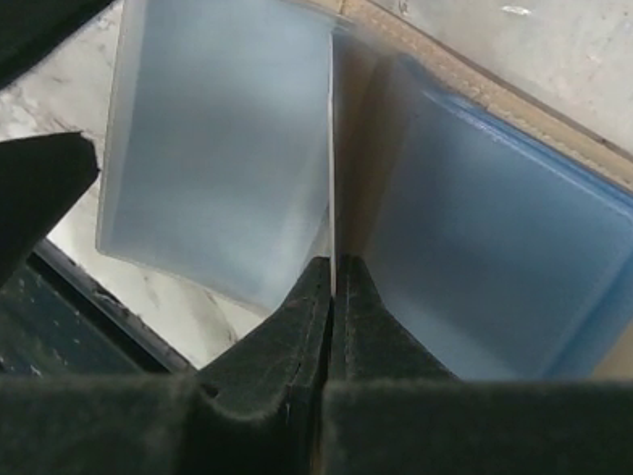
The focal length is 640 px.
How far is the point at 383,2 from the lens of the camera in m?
0.138

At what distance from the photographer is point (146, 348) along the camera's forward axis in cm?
29.0

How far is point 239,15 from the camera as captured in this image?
14.8 centimetres

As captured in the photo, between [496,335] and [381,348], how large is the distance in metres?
0.071

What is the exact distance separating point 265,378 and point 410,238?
0.270ft

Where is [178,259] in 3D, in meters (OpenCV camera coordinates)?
(-0.042, 0.006, 0.198)

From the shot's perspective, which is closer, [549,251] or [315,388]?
[315,388]

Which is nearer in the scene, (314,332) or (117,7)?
(314,332)

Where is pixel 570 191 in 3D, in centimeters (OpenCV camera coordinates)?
(5.2, -0.9, 12.6)

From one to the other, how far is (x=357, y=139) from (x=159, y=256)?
0.079 m

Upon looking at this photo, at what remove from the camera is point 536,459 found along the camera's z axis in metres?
0.031

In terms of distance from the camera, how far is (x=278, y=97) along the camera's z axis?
15.7 centimetres

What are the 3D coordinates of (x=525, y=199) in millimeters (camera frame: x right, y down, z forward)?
(45, -8, 133)

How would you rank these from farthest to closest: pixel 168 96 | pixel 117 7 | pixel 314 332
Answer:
1. pixel 117 7
2. pixel 168 96
3. pixel 314 332

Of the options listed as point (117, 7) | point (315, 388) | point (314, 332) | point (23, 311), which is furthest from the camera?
point (23, 311)

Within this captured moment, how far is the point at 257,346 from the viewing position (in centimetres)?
9.4

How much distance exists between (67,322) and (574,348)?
0.800 feet

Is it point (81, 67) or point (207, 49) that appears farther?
point (81, 67)

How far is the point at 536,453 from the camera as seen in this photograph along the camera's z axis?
0.032m

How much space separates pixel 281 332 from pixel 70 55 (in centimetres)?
16.4

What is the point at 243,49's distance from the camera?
0.152m

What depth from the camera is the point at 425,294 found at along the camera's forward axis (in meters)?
0.160

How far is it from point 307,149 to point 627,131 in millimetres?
77
